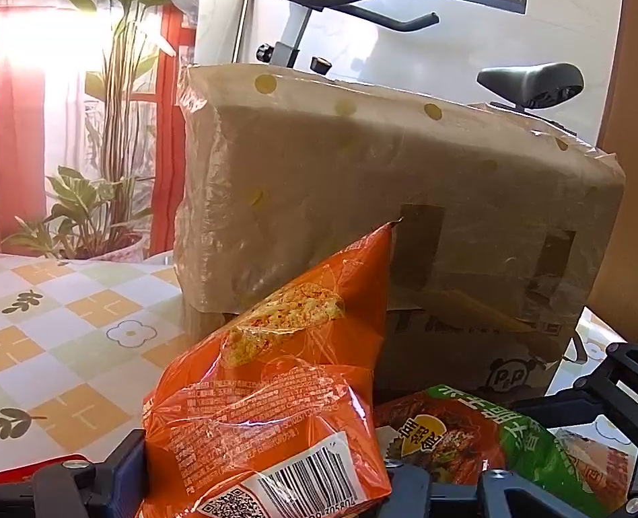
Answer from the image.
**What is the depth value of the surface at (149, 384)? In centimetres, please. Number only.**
35.2

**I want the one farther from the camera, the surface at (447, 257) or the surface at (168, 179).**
surface at (168, 179)

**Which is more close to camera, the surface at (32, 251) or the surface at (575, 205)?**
surface at (575, 205)

